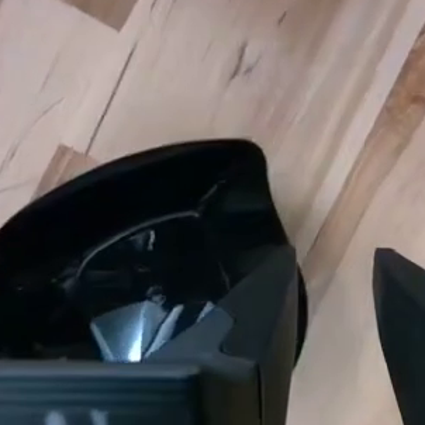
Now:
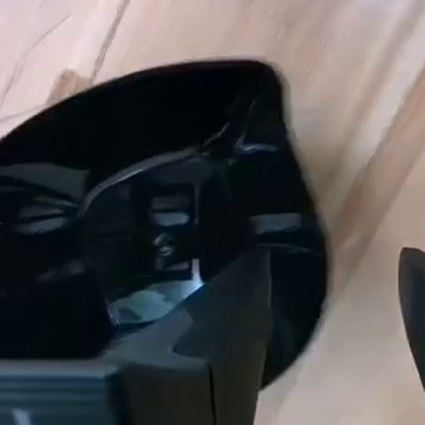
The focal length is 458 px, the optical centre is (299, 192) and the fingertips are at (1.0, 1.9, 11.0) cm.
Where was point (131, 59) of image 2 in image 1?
[123, 135]
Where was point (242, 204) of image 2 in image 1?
[226, 255]
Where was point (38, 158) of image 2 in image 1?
[52, 228]
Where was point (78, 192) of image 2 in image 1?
[82, 252]
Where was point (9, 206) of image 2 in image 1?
[25, 271]
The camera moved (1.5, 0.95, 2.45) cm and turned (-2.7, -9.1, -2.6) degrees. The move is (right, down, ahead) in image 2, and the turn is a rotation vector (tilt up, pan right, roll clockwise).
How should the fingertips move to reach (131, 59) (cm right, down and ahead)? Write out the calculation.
Match in image 1: (123, 135)
Lens distortion: small
With the camera's turn undone = (123, 135) rotated by (2.7, 9.1, 2.6) degrees = (204, 110)
Disparity in x = 204 - 131 = 73 px
Pixels from centre = 204 - 299 = -95 px
Depth = (focal length × move right - pixels from centre × move ahead) / disparity = (458 × 1.5 - (-95) × 2.45) / 73 = (687 - (-232.75)) / 73 = 919.75 / 73 = 12.6 cm
Right of the camera = (x - centre x) × depth / focal length = (131 - 299) × 12.6 / 458 = -4.6 cm
Down from the camera = (y - centre y) × depth / focal length = (59 - 192) × 12.6 / 458 = -3.7 cm
Offset = (right, down, depth) - fingertips = (-4.6, -3.7, 12.6) - (1.0, 1.9, 11.0) = (-5.6, -5.6, 1.6) cm
Between the fingers? no
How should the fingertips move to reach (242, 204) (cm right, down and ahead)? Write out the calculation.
Match in image 1: (226, 255)
Lens distortion: small
With the camera's turn undone = (226, 255) rotated by (2.7, 9.1, 2.6) degrees = (297, 231)
Disparity in x = 297 - 242 = 55 px
Pixels from centre = 297 - 299 = -2 px
Depth = (focal length × move right - pixels from centre × move ahead) / disparity = (458 × 1.5 - (-2) × 2.45) / 55 = (687 - (-4.9)) / 55 = 691.9 / 55 = 12.6 cm
Right of the camera = (x - centre x) × depth / focal length = (242 - 299) × 12.6 / 458 = -1.6 cm
Down from the camera = (y - centre y) × depth / focal length = (204 - 192) × 12.6 / 458 = 0.3 cm
Offset = (right, down, depth) - fingertips = (-1.6, 0.3, 12.6) - (1.0, 1.9, 11.0) = (-2.6, -1.6, 1.6) cm
Between the fingers? no
